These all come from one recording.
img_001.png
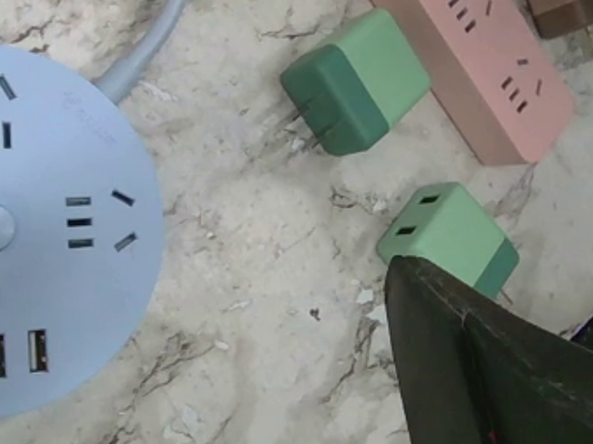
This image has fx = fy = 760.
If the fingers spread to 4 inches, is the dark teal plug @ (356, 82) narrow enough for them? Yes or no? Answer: yes
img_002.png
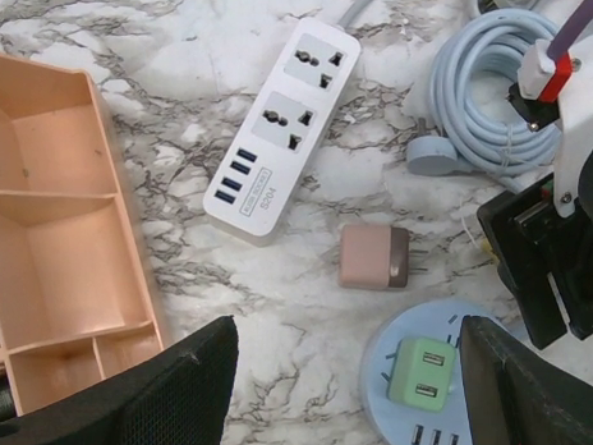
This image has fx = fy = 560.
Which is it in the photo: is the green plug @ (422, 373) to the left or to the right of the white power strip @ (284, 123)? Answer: right
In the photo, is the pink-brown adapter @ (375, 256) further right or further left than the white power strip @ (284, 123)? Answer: right
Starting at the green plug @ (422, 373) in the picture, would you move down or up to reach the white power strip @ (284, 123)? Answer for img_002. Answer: up
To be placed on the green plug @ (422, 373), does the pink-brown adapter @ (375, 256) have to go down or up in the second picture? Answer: down
